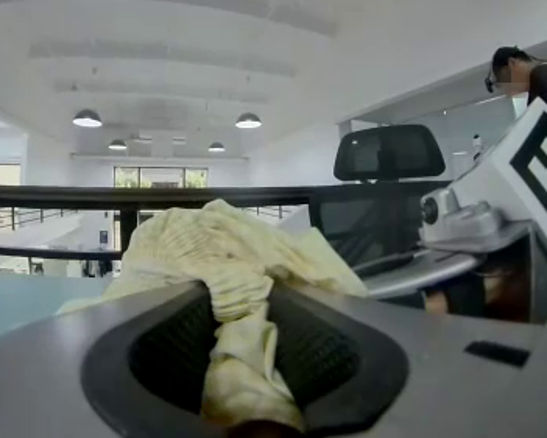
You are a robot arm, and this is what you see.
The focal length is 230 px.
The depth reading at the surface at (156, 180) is 5.59 metres.
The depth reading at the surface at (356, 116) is 3.54 metres.
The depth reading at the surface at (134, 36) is 2.64 metres.
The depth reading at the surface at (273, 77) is 4.36 metres.
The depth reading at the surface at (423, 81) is 2.34 metres.
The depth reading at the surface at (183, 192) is 0.78 metres.
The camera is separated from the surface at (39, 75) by 2.56 metres.
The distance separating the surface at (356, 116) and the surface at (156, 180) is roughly 4.94 metres.
